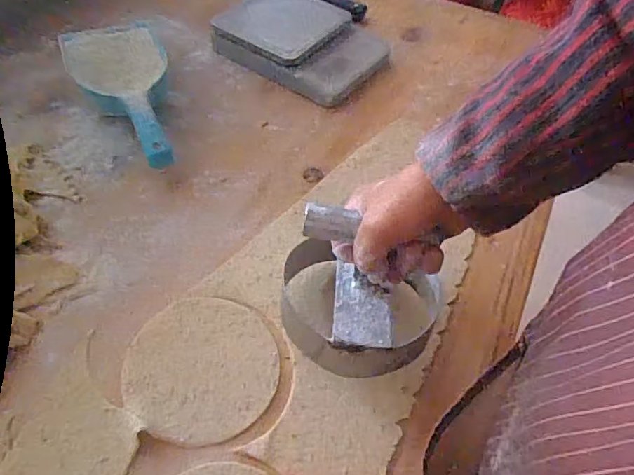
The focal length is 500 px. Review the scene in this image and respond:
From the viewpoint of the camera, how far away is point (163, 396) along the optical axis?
1.399 feet

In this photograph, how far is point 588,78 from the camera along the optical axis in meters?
0.297

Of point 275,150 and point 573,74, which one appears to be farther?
point 275,150

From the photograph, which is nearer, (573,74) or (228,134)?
(573,74)

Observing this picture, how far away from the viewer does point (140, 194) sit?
0.564 metres

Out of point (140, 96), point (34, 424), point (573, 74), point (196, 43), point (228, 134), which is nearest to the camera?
point (573, 74)

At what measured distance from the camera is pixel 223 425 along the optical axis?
416 mm

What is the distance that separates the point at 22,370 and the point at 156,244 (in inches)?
6.55

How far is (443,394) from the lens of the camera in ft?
1.445

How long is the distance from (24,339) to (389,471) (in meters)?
0.343

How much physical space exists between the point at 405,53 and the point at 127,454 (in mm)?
653

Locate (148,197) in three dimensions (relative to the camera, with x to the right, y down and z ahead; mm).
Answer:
(-190, -45, 560)

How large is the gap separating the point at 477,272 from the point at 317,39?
398 mm

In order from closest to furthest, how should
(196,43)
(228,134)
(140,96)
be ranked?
(140,96)
(228,134)
(196,43)

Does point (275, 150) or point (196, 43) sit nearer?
point (275, 150)

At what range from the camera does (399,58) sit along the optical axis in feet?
2.476

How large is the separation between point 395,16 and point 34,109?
56.6cm

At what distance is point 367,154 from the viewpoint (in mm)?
607

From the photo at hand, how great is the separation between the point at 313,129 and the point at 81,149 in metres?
0.286

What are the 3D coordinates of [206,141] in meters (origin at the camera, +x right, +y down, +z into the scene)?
(-0.139, -0.121, 0.624)

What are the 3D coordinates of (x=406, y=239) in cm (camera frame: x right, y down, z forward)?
(6.7, 0.2, 37.1)

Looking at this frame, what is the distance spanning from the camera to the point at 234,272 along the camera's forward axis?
507 millimetres

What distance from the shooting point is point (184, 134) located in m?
0.623
